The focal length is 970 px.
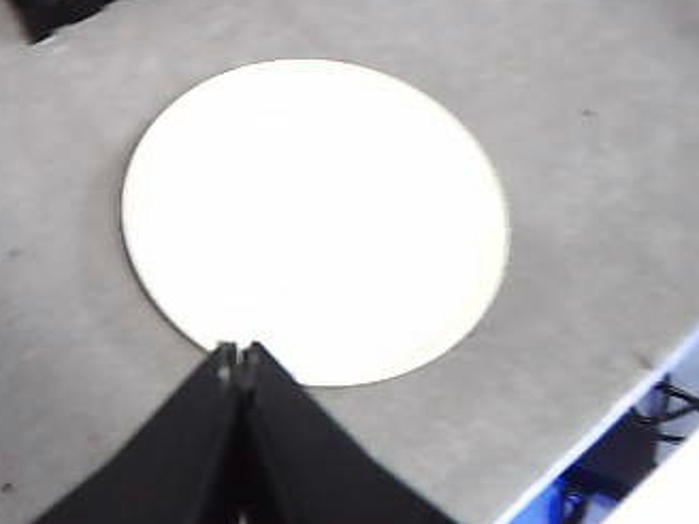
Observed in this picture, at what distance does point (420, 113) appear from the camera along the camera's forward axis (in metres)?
0.575

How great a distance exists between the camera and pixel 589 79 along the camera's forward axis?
616 millimetres

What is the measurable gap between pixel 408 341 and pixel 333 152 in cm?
12.1

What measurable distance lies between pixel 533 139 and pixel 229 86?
18.4 centimetres

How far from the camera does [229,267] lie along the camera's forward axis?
1.649 feet

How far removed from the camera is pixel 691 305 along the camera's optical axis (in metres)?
0.544

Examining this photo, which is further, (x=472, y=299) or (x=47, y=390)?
(x=472, y=299)

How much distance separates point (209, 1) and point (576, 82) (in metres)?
0.235

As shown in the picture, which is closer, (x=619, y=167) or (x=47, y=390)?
(x=47, y=390)

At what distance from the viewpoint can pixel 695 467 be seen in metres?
0.513

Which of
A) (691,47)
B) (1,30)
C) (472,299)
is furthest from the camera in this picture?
(691,47)

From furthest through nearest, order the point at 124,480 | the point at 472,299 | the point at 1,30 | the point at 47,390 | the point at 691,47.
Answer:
the point at 691,47 > the point at 1,30 > the point at 472,299 > the point at 47,390 > the point at 124,480

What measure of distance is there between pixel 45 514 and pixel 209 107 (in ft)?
1.533

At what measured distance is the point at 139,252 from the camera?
1.579ft

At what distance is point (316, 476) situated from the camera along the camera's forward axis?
94mm

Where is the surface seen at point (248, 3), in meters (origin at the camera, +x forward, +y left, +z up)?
(0.606, 0.064, 0.166)

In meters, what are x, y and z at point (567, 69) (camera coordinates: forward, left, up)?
(0.618, -0.136, 0.121)

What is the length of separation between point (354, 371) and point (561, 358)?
0.109m

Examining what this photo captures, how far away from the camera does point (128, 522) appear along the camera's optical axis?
8.5 cm

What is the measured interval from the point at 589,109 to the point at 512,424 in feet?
0.706

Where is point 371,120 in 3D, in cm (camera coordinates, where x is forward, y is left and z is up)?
(56.7, -1.3, 8.3)

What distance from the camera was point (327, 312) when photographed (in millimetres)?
500

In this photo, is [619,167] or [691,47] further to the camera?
[691,47]
